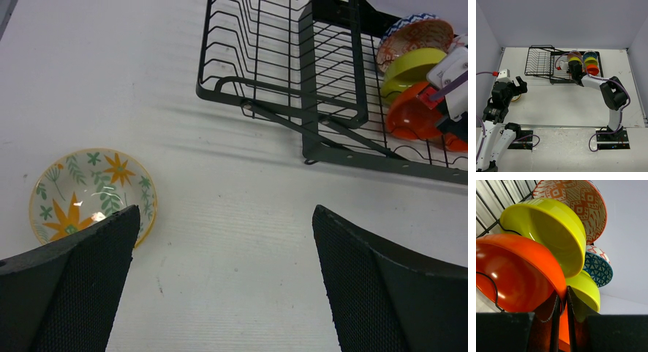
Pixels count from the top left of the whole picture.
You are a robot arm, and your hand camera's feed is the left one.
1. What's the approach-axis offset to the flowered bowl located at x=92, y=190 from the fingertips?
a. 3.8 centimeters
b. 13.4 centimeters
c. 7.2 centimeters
b
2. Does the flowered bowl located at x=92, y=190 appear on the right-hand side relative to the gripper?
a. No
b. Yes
a
